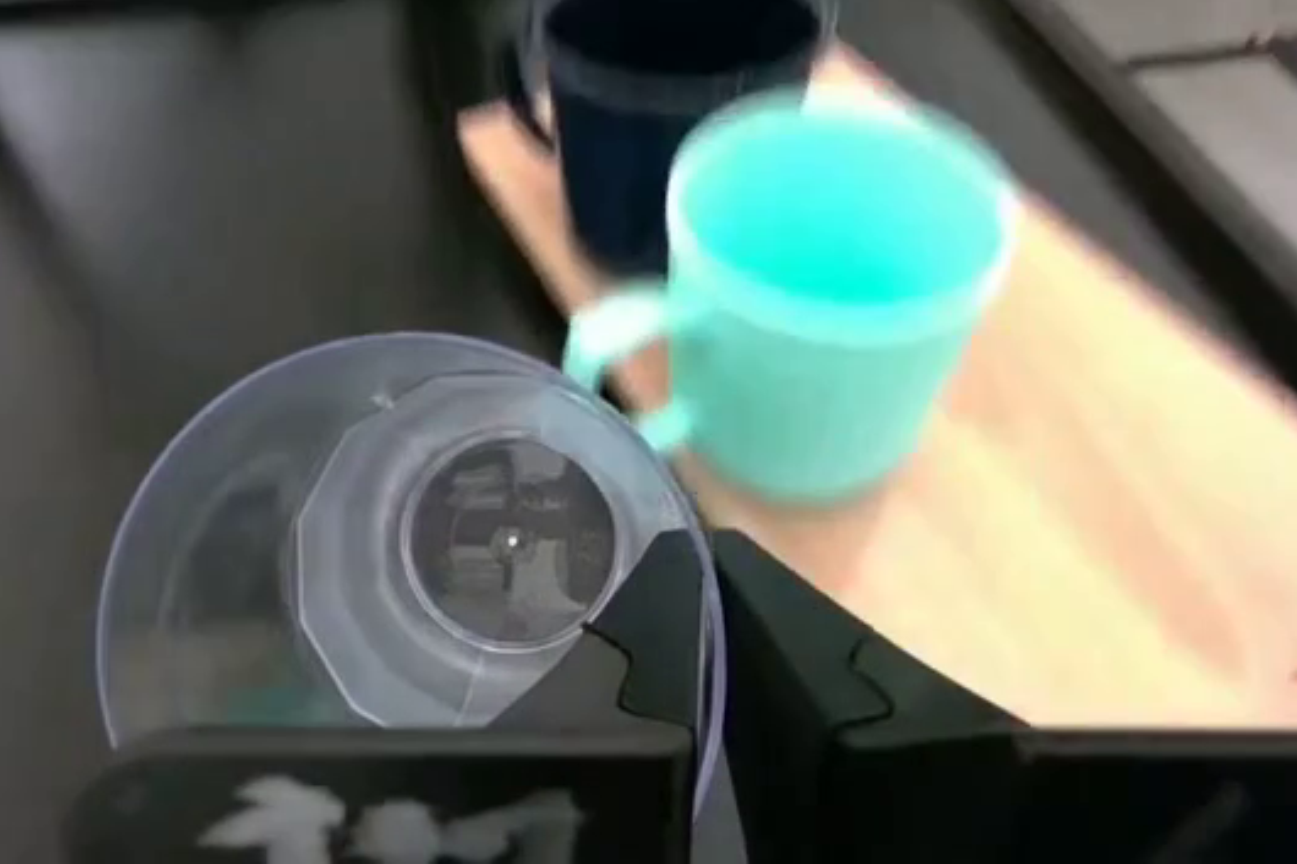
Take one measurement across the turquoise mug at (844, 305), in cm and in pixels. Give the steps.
True span ≈ 8.1 cm
Edges: (667, 211), (956, 365)
Span in the image = √((956 - 667)² + (365 - 211)²) = 327 px
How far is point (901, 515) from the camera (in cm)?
26.1
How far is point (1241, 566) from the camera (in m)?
0.248
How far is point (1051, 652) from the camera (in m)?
0.237
